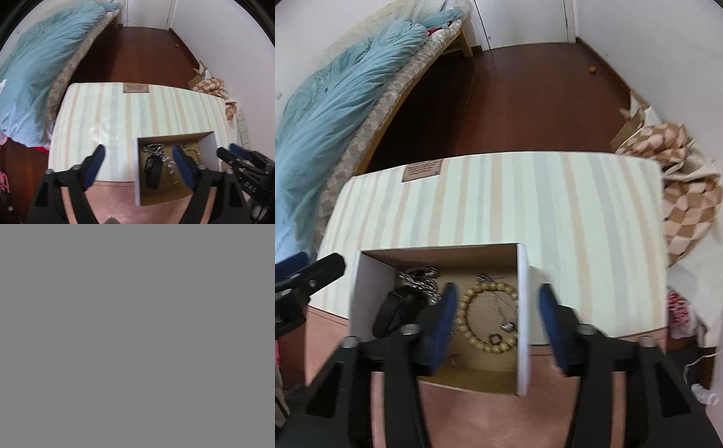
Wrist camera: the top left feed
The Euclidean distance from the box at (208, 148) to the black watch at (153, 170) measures 6 inches.
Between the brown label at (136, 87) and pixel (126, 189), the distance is 11 inches.
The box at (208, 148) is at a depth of 8 inches.
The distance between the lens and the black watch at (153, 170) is 7 inches.
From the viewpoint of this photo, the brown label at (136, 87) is 12 inches away.
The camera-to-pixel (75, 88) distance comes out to 11 inches.
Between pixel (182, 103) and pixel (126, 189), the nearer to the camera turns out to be pixel (126, 189).
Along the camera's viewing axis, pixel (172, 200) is 5 inches out.
